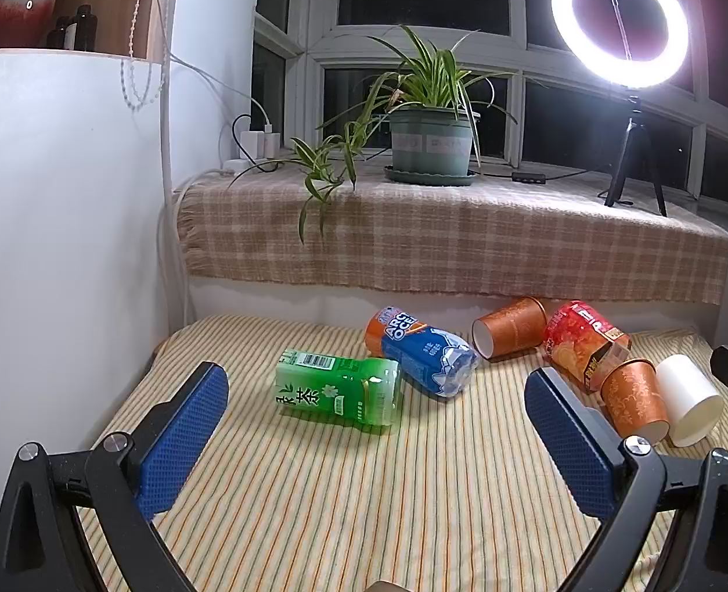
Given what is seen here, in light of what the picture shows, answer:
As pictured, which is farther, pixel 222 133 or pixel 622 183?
pixel 222 133

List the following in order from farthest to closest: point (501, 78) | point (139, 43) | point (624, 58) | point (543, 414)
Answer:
point (501, 78)
point (624, 58)
point (139, 43)
point (543, 414)

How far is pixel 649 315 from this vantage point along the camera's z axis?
455mm

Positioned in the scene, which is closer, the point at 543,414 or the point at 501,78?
the point at 543,414

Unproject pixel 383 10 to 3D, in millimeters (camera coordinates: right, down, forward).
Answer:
(61, -958, 923)

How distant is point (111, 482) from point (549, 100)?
1345 mm

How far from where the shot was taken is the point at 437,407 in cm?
36.5

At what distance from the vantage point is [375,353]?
1.417ft

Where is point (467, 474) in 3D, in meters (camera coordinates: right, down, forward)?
(0.091, 0.161, 0.281)

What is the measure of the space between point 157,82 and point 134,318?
13.39 inches

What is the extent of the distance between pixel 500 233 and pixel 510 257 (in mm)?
37

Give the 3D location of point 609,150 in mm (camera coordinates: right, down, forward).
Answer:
(907, -517, 1006)

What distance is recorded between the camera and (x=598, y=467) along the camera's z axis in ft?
0.21

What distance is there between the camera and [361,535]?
22.8 cm

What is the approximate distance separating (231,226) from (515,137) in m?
1.00

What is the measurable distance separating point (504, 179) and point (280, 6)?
2.983ft

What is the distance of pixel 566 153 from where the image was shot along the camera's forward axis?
104.3 cm

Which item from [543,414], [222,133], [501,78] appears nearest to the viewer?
[543,414]

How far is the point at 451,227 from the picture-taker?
1.441 feet

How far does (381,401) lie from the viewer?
311mm

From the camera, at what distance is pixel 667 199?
976 mm

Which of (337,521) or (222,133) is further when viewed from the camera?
(222,133)

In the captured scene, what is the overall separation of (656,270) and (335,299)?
50.7 cm
